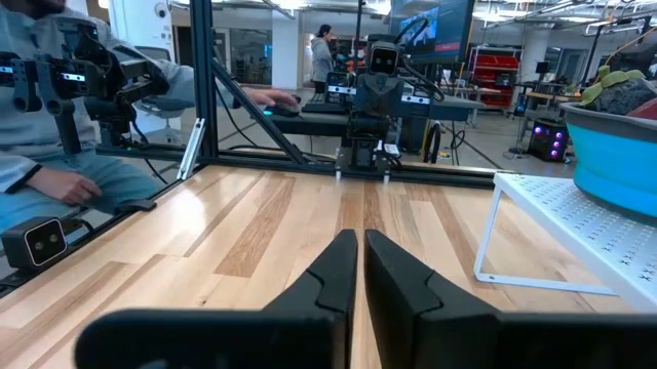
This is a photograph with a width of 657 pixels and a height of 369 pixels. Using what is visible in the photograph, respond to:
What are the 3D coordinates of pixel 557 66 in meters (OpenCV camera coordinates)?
(2.866, -1.526, 4.162)

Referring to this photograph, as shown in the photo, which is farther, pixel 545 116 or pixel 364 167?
pixel 545 116

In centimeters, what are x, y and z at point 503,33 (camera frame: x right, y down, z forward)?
(215.6, -191.7, 411.9)

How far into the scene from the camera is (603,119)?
25.7 centimetres

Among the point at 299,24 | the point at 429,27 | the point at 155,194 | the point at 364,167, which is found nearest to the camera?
the point at 155,194

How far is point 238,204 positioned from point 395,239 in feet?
0.898

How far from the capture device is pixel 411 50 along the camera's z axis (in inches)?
46.77

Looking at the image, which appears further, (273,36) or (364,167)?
(273,36)

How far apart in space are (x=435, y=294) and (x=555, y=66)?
205.22 inches

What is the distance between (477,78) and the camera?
4277 millimetres

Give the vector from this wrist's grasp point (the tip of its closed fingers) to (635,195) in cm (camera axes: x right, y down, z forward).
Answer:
(22.9, -1.2, 15.1)

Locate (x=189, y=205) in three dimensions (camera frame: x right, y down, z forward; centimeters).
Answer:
(-23.8, 3.1, 56.5)

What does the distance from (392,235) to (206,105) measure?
0.500 meters

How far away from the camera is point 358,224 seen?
53.8 cm

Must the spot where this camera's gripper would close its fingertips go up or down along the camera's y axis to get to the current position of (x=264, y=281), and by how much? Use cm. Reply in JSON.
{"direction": "down", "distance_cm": 9.0}

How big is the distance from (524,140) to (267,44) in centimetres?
348.7

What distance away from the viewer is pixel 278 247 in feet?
1.504

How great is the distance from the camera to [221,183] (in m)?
0.666

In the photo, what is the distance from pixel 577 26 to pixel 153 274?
208.51 inches

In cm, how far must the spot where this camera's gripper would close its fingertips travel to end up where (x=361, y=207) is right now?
49.9

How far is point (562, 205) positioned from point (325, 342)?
0.328m

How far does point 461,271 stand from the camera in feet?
1.418

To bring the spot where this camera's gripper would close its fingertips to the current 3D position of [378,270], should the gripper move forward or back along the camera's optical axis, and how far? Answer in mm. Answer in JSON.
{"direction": "back", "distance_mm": 25}

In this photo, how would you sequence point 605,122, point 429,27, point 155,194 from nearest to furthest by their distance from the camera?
point 605,122
point 155,194
point 429,27

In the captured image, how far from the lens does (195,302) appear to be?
0.345 m

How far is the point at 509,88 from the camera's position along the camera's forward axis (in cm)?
431.1

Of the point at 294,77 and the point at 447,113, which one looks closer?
the point at 447,113
